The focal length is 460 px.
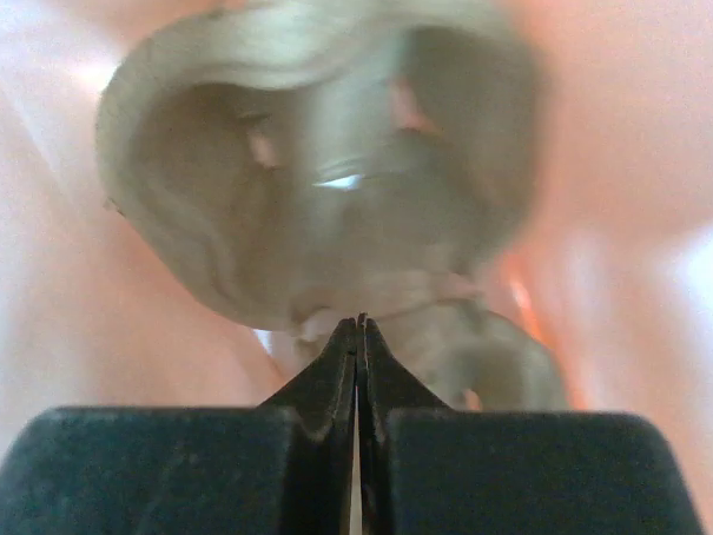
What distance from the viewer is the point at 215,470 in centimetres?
3.1

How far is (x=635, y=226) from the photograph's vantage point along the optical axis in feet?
0.637

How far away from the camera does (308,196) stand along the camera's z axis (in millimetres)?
177

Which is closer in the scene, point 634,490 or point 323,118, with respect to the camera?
point 634,490

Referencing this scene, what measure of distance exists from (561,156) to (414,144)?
0.060 m

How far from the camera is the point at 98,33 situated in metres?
0.149

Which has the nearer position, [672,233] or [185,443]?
[185,443]

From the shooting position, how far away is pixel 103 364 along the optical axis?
0.193 metres

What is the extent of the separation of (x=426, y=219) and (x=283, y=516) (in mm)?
155

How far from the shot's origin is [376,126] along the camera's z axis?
167 millimetres

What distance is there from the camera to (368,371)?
3.82 inches

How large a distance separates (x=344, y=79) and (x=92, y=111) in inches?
3.41

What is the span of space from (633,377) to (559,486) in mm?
234

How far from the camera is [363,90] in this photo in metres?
0.160

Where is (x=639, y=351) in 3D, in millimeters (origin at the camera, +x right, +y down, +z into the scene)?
(136, 41, 219)

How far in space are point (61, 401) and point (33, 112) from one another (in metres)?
0.118

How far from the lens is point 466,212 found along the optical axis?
7.14 inches

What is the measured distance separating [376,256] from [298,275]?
32mm

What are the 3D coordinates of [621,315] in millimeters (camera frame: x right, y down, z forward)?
(122, 22, 210)

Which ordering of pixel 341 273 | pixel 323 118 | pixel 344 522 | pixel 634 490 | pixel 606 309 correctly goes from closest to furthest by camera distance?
pixel 634 490 < pixel 344 522 < pixel 323 118 < pixel 341 273 < pixel 606 309

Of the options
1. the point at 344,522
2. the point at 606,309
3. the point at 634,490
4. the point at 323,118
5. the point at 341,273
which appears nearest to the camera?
the point at 634,490

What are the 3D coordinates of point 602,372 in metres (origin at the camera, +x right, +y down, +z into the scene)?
(0.120, 0.051, 0.221)
